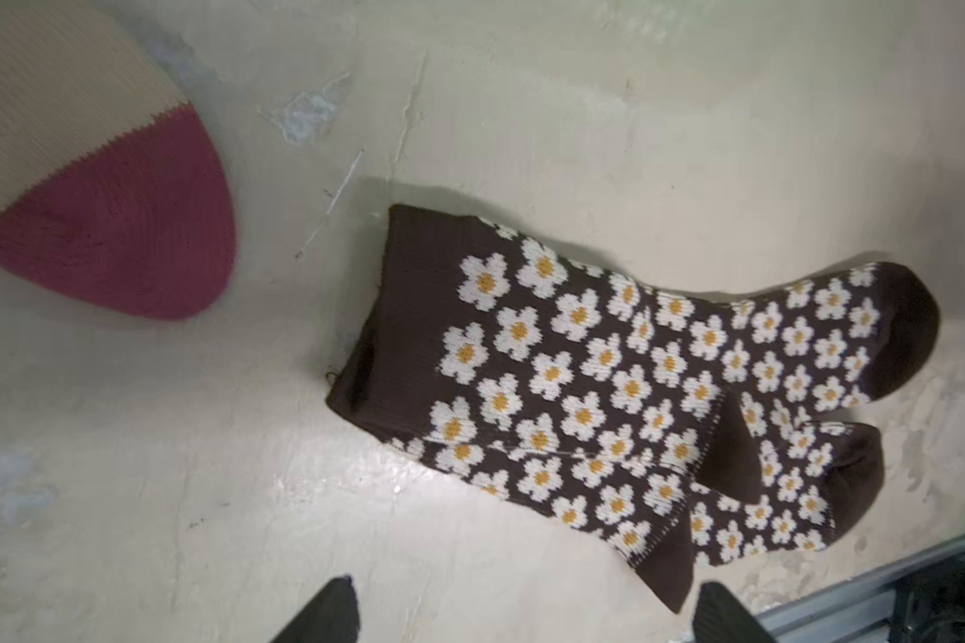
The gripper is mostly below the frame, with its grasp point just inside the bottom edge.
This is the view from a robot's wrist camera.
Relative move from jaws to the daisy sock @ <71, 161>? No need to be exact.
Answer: Along the gripper's own axes, the daisy sock @ <71, 161> is offset from the fingertips by 115 millimetres left, 78 millimetres up and 56 millimetres forward.
